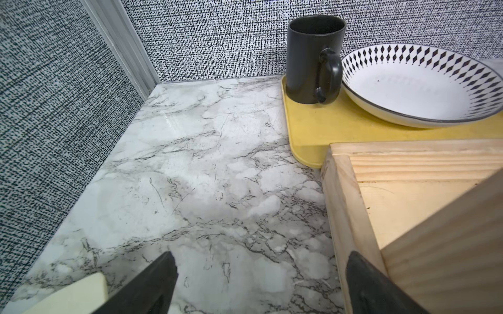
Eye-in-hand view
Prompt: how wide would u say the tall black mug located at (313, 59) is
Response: 8 centimetres

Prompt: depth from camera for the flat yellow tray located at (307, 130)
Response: 25 centimetres

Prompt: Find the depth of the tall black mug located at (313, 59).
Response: 24 centimetres

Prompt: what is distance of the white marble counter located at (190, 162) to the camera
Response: 24 centimetres

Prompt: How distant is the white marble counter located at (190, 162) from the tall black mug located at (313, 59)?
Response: 21 centimetres

